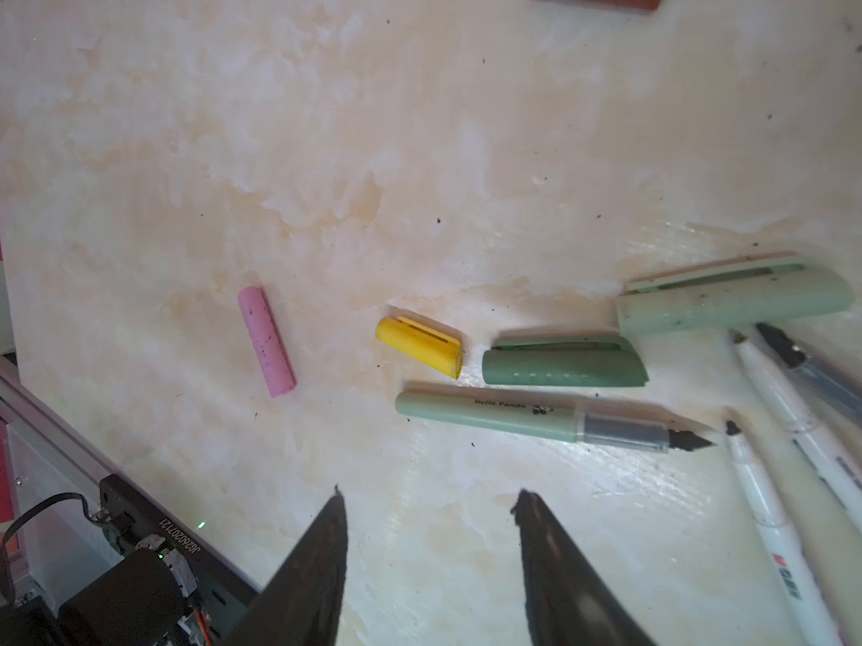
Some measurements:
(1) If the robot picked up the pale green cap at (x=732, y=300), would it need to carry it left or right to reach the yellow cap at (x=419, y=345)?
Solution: left
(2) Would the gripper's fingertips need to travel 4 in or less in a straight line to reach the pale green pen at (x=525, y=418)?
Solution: Yes
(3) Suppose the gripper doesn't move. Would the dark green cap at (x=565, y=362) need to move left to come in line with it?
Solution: Yes
